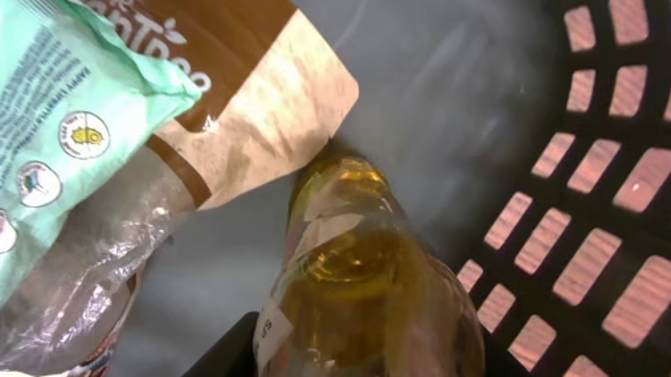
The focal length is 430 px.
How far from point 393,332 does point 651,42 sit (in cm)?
14.1

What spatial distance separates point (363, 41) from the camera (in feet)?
0.597

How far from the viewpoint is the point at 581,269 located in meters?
0.140

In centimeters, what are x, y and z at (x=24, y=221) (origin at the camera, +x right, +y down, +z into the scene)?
(-8.7, 0.9, 12.4)

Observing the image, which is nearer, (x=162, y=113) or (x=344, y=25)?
(x=162, y=113)

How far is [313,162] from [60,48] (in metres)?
0.099

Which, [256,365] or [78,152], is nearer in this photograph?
[256,365]

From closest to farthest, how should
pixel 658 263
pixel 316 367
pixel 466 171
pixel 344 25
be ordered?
pixel 316 367 < pixel 658 263 < pixel 344 25 < pixel 466 171

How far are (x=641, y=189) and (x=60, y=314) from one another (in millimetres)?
196

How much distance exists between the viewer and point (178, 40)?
13.5 centimetres

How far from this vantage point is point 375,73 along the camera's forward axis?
0.186 metres

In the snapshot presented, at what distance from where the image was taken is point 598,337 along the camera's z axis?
0.405 feet

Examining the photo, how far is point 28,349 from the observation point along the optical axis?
14.9 cm

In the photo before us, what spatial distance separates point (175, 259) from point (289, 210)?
0.055 meters

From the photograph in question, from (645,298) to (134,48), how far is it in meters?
0.165

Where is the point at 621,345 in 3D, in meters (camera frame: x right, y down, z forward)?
(0.081, 0.044, 0.117)

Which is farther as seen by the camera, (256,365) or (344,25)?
(344,25)

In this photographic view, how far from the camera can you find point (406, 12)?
0.593 feet

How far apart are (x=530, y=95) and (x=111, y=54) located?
166 mm

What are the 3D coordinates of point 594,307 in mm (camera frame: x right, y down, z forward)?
(81, 37, 129)

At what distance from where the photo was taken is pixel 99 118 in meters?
0.118

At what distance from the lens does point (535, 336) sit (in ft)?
0.468

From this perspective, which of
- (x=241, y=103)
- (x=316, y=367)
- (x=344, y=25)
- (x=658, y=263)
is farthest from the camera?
(x=344, y=25)
